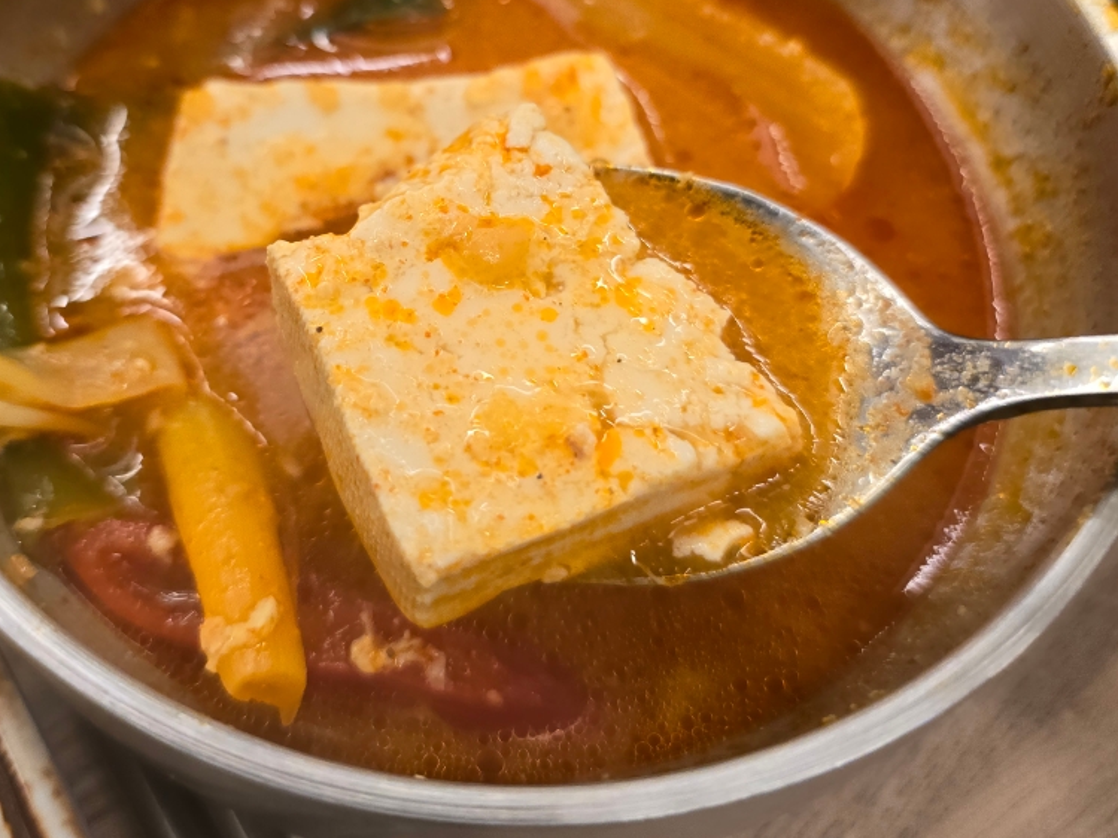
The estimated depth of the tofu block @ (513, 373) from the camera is 16.4 cm.
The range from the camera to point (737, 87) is 21.3 cm.
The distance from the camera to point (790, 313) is 18.3 cm.
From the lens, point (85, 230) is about 20.0 cm away.
